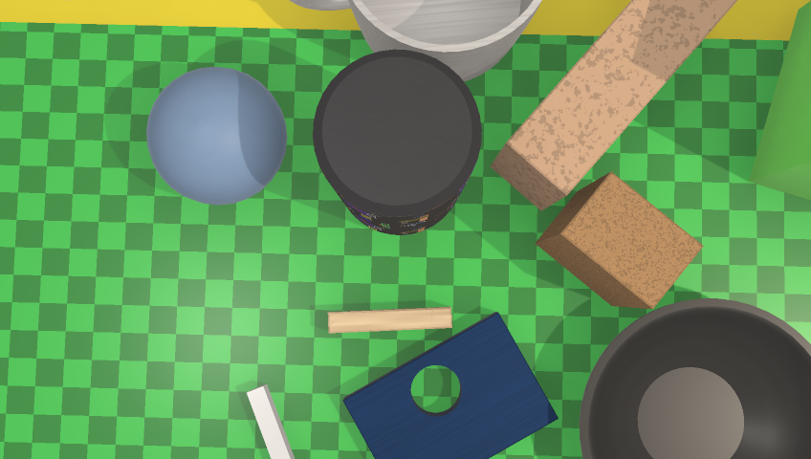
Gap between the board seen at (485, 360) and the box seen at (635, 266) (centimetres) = 4.0
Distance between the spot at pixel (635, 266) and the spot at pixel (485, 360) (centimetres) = 9.8
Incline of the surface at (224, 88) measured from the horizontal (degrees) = 36
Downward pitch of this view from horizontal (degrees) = 86
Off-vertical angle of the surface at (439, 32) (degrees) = 90
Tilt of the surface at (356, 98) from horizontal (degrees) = 0
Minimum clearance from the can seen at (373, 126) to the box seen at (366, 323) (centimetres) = 3.8
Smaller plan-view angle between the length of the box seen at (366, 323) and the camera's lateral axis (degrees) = 2
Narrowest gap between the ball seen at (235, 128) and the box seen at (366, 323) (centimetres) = 6.9
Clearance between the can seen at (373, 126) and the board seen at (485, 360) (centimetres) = 5.4
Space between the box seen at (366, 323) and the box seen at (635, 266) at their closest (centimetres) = 5.5
